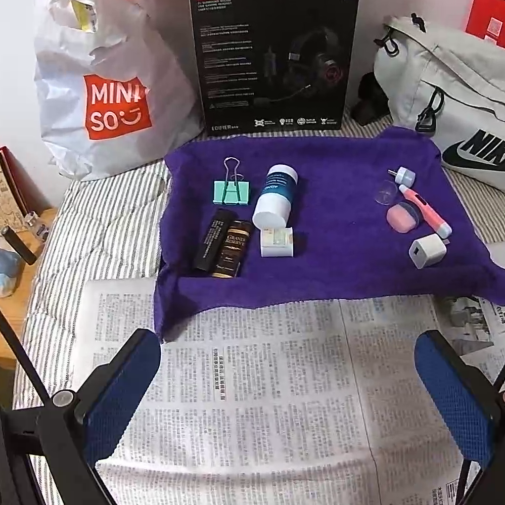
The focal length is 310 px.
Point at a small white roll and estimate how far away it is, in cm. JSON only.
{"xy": [276, 243], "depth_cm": 29.8}
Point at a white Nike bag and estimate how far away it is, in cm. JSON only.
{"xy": [490, 121], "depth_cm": 33.1}
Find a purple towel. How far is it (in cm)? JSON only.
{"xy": [333, 257], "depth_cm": 32.0}
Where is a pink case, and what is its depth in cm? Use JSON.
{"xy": [402, 217], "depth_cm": 33.2}
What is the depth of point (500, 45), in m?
0.333
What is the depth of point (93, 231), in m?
0.342
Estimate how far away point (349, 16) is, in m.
0.314
